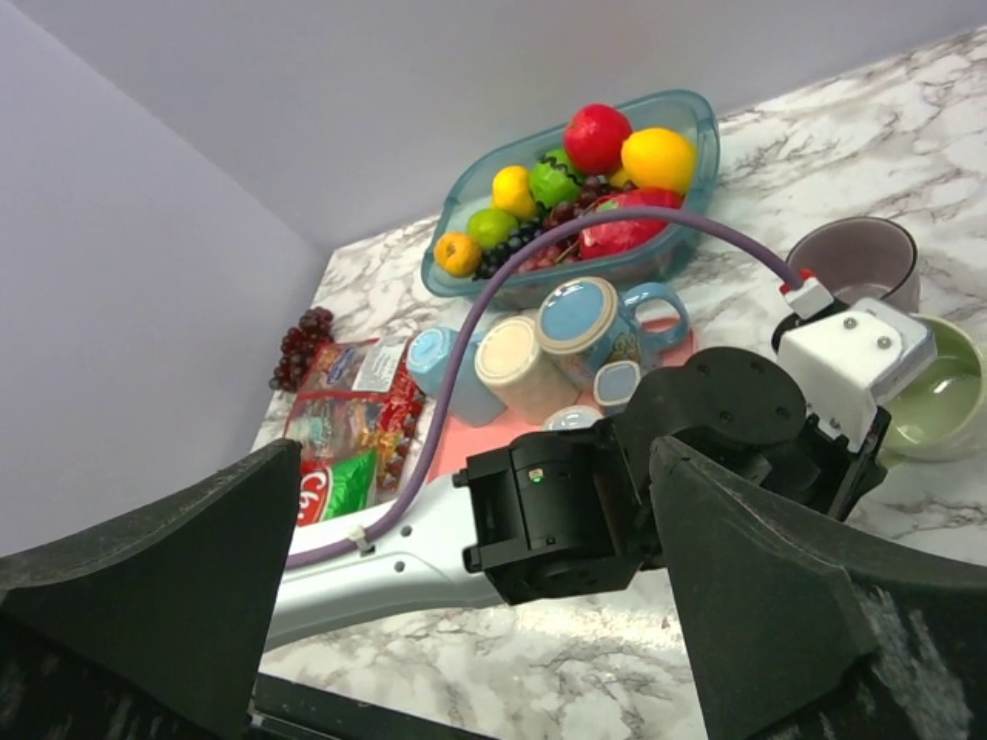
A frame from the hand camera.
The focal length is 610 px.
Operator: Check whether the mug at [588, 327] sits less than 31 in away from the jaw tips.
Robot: Yes
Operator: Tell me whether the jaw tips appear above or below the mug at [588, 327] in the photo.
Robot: Below
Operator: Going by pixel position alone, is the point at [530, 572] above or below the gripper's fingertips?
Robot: Below
